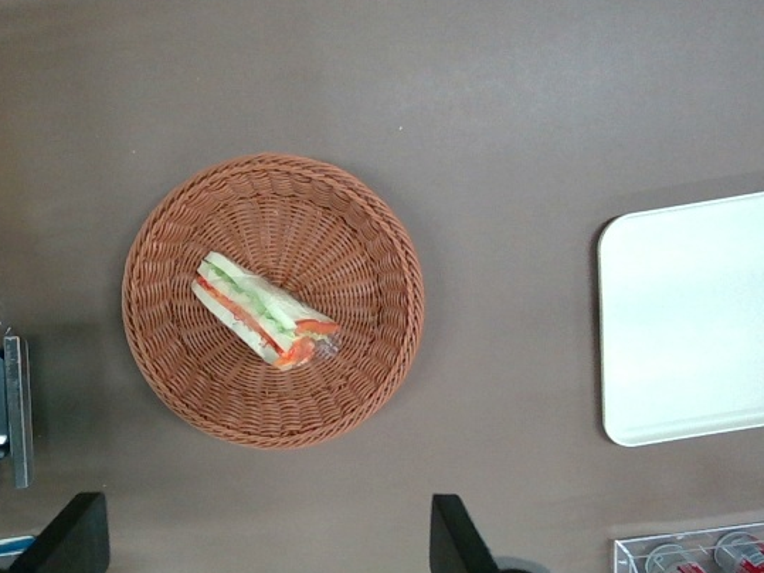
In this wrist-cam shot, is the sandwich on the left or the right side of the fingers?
left
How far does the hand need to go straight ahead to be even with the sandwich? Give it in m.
roughly 0.330 m
